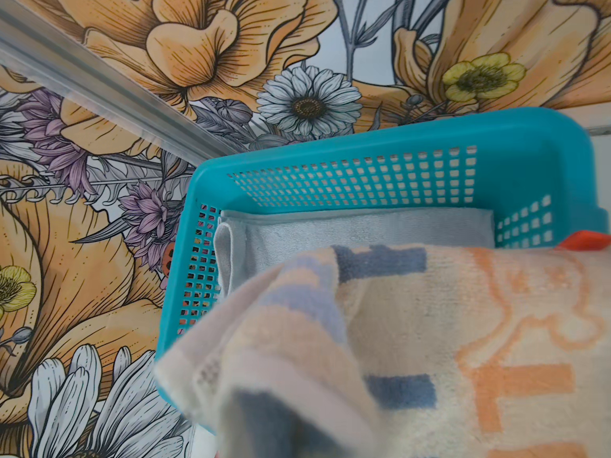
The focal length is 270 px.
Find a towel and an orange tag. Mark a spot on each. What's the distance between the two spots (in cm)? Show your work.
Towel: pixel (256, 242), depth ≈ 35.3 cm
Orange tag: pixel (584, 240), depth ≈ 12.4 cm
Difference across the image ≈ 16.8 cm
Depth difference = 35.3 − 12.4 = 22.9 cm
Distance = √(difference across the image² + depth difference²) = √(16.8² + 22.9²) = 28.4 cm
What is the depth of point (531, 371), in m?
0.104
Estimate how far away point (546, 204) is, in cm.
16.6
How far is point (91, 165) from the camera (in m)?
0.320
